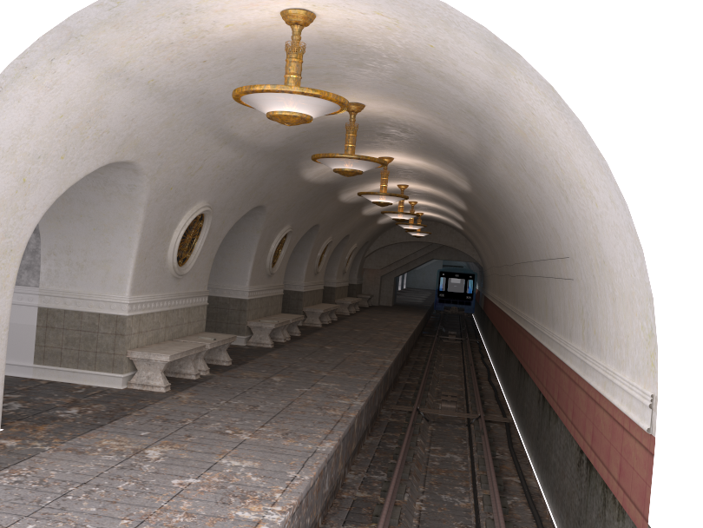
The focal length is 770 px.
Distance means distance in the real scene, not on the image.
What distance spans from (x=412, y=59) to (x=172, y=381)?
239 inches

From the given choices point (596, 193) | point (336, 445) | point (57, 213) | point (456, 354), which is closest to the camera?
point (596, 193)

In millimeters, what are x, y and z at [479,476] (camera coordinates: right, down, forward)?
(1864, 3095, 11280)

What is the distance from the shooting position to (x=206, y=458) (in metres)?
7.08

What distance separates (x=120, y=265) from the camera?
10.1 metres

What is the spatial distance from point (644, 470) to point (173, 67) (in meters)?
5.33

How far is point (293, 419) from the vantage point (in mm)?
9195

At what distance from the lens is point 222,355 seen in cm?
1304

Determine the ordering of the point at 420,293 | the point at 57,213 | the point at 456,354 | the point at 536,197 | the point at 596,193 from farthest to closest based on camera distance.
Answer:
the point at 420,293 > the point at 456,354 > the point at 57,213 > the point at 536,197 > the point at 596,193

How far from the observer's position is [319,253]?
23.0 m

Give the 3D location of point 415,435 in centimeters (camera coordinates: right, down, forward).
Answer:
(112, 303, 1361)

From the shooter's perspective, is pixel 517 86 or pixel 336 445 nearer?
pixel 517 86

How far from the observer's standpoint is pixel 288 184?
14.7m

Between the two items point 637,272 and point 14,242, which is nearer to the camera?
point 637,272

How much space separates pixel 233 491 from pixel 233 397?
4062mm

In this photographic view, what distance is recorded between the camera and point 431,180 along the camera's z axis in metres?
17.3

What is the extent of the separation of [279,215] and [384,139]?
13.4 ft

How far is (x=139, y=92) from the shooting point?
7.44 metres

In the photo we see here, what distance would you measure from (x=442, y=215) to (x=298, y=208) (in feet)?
39.3

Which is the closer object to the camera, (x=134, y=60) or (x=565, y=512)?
(x=134, y=60)

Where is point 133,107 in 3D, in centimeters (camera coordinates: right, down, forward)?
(-218, -157, 763)

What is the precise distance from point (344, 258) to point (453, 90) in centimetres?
2097

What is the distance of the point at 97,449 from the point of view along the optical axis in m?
7.06
